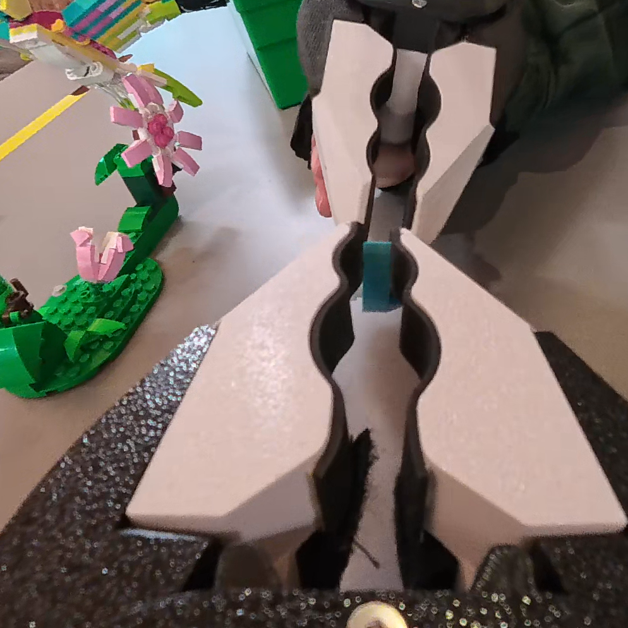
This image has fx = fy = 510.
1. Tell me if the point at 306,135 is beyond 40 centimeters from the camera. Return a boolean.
False
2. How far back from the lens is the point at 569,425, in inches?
Roughly 2.9 inches.
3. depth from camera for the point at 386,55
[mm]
The point at 386,55 sits about 185 millimeters away.
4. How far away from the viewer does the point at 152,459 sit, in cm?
It's 7.6 centimeters away.
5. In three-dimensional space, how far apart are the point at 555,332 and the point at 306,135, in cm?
It comes to 13.3 centimeters.
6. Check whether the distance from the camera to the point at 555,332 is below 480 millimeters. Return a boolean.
True
